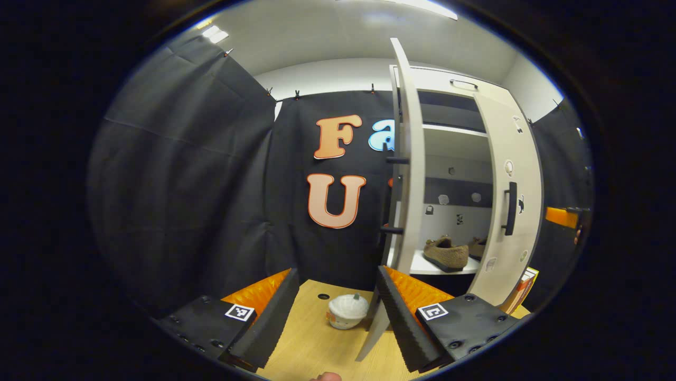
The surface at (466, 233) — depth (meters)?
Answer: 0.575 meters
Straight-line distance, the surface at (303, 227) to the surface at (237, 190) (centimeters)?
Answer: 46.3 centimeters
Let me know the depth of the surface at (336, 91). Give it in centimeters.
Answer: 102.4 centimeters
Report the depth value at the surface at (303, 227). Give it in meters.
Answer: 0.991 meters
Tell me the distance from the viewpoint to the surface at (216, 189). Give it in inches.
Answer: 23.4 inches
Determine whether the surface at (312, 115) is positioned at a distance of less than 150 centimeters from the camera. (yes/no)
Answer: yes
